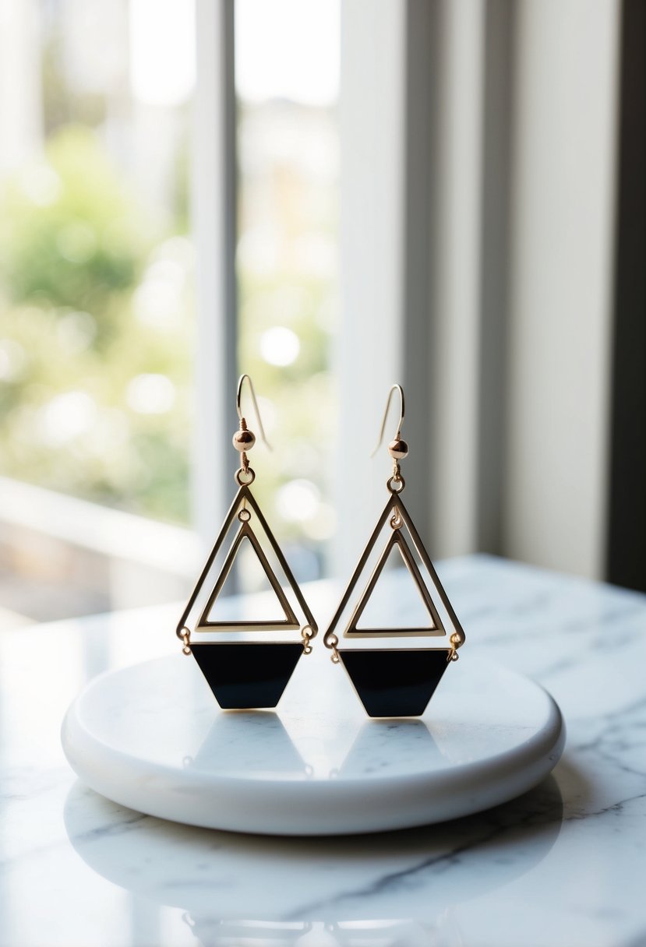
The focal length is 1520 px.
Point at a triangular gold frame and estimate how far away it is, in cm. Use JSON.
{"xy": [426, 561], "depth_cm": 32.2}
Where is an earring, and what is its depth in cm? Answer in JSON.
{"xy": [230, 653], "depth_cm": 32.1}
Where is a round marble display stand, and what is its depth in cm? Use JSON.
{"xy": [308, 748], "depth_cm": 30.9}
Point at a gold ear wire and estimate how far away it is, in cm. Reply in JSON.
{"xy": [248, 434], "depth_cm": 32.2}
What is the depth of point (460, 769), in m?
0.298
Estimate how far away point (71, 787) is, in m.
0.322
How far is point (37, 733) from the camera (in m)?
0.351
